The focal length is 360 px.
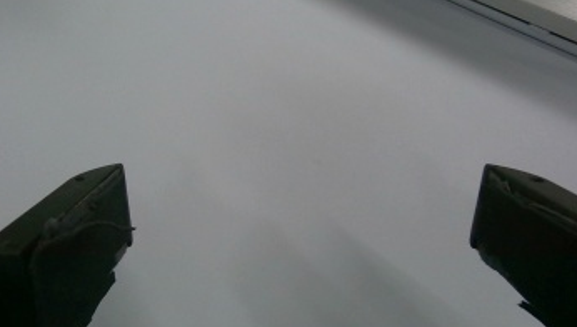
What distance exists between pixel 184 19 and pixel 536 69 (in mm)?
190

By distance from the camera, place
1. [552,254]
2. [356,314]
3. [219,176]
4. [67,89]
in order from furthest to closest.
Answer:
1. [67,89]
2. [219,176]
3. [356,314]
4. [552,254]

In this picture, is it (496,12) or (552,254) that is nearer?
(552,254)

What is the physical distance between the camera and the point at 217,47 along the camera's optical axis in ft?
0.636

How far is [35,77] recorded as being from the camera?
18.0 cm

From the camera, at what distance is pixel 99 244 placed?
0.073 m

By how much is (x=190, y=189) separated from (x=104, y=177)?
0.072 m

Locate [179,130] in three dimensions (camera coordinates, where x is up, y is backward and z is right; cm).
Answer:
(1.5, -16.5, -5.0)

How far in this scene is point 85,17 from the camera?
20.6 centimetres

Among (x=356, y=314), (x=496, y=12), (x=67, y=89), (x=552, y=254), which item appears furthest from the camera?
(x=496, y=12)

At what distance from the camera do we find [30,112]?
0.168 meters

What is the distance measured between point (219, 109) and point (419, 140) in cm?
9.3

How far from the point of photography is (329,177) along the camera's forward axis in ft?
0.505

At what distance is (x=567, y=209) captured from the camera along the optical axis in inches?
2.76

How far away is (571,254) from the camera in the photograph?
0.067 metres

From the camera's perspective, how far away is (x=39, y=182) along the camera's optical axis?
0.149 metres

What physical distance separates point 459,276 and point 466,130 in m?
0.068

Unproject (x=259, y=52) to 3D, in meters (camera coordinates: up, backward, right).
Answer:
(0.059, -0.192, -0.016)

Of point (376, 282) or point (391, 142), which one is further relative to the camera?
point (391, 142)

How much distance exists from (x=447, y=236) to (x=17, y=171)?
18.1cm

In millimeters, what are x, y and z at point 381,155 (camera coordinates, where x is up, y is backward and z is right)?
(3, -160, 40)

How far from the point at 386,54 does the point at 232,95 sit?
84 millimetres

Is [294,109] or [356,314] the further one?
[294,109]
